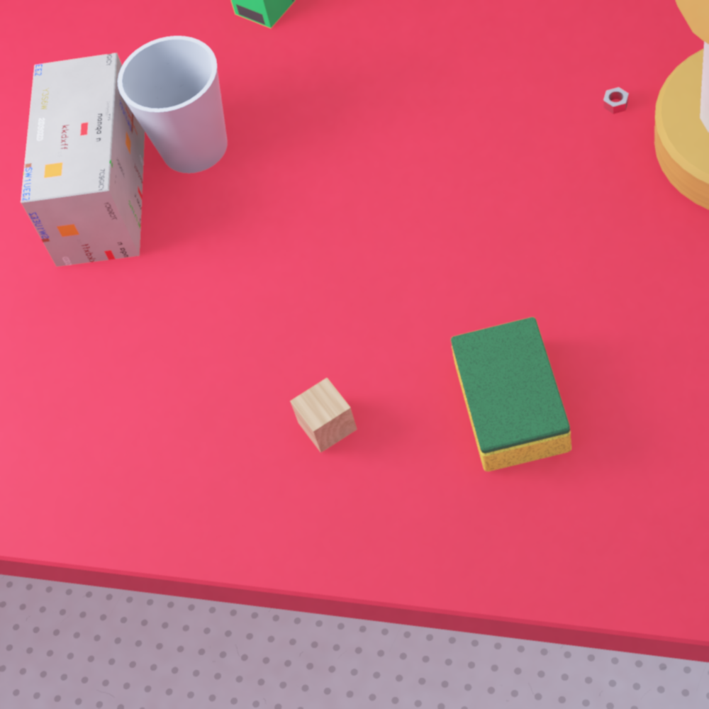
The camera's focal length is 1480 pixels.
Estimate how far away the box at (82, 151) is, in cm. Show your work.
Real size ≈ 14.9 cm
Edge pixels: (78, 263), (87, 57)
Size in pixels = √((87 - 78)² + (263 - 57)²) = 206 px
Depth = focal length × real size / size in pixels = 1480 × 14.9 / 206 = 107.0 cm
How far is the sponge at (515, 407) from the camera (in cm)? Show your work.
Real size ≈ 9.1 cm
Edge pixels: (493, 326), (530, 461)
Size in pixels = √((530 - 493)² + (461 - 326)²) = 140 px
Depth = focal length × real size / size in pixels = 1480 × 9.1 / 140 = 96.2 cm
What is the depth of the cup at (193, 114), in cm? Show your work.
Real size ≈ 9.7 cm
Edge pixels: (147, 43), (221, 157)
Size in pixels = √((221 - 147)² + (157 - 43)²) = 136 px
Depth = focal length × real size / size in pixels = 1480 × 9.7 / 136 = 105.6 cm
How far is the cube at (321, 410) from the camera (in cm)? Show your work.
Real size ≈ 3.8 cm
Edge pixels: (308, 390), (340, 439)
Size in pixels = √((340 - 308)² + (439 - 390)²) = 59 px
Depth = focal length × real size / size in pixels = 1480 × 3.8 / 59 = 95.3 cm
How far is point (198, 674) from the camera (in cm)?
165.2
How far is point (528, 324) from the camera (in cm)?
94.7
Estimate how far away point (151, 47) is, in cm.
106.6
